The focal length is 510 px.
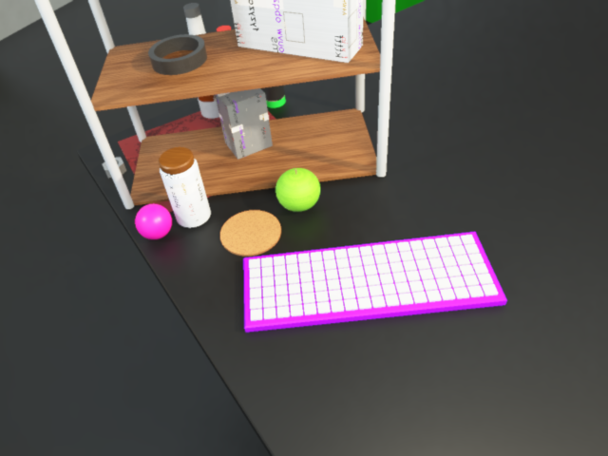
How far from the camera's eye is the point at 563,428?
0.60 meters

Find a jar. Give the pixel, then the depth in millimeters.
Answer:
(184, 186), 803 millimeters

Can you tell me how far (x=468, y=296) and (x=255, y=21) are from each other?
535 mm

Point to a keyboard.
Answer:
[369, 282]

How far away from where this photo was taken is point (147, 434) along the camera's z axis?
148.7cm

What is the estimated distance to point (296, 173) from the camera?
0.84 m

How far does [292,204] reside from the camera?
2.776ft

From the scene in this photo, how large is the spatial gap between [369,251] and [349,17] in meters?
0.35

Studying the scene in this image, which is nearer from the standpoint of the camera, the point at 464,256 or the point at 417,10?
the point at 464,256

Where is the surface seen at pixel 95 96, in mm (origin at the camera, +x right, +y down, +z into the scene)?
(-334, -211, 799)

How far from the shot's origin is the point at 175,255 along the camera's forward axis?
832 mm

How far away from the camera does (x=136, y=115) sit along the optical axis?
40.11 inches

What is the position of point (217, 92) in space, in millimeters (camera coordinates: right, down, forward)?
(-134, -208, 780)

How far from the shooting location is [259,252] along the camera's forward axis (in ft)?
2.69

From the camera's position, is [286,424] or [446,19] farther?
[446,19]

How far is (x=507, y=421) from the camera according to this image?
2.011 ft

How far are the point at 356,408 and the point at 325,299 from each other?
156 millimetres

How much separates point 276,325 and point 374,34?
0.90 meters

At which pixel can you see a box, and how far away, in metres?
(244,121), 0.937 metres
